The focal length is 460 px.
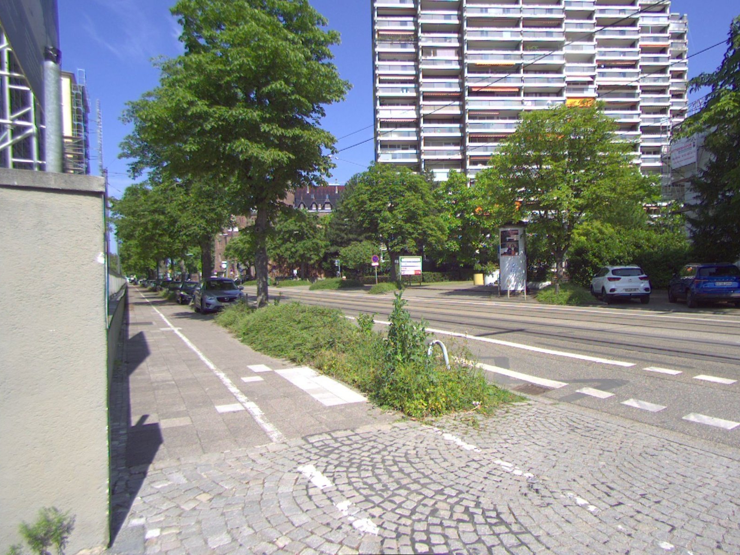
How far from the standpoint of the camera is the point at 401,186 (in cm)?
3817

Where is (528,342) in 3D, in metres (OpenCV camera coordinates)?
(3.34, 1.30, 9.37)

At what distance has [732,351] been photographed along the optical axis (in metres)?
7.42

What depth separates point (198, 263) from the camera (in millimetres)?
26375

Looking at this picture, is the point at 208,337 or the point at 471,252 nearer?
the point at 208,337

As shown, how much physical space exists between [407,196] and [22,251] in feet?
118

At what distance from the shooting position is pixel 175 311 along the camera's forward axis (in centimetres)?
1984

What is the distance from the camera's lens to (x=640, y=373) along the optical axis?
6.52 m

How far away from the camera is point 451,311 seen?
627 inches

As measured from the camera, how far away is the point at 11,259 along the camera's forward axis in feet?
7.73

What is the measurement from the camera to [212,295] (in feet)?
66.4

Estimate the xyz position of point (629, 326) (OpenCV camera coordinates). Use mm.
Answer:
(6283, 1147, 10666)

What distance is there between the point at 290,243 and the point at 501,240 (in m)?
43.5

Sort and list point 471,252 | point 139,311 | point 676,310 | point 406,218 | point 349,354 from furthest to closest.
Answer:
point 471,252 > point 406,218 > point 139,311 > point 676,310 > point 349,354

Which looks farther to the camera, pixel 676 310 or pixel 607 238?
pixel 607 238

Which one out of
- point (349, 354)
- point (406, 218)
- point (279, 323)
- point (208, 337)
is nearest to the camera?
point (349, 354)

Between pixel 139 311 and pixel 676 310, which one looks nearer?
pixel 676 310

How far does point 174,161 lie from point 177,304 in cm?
1084

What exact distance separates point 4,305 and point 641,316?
14.3 m

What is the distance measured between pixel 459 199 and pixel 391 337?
43.3m

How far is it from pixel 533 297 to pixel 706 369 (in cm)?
1603

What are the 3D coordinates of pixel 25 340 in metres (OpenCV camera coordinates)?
(-1.72, 0.30, 2.38)

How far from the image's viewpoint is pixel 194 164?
16.0 meters
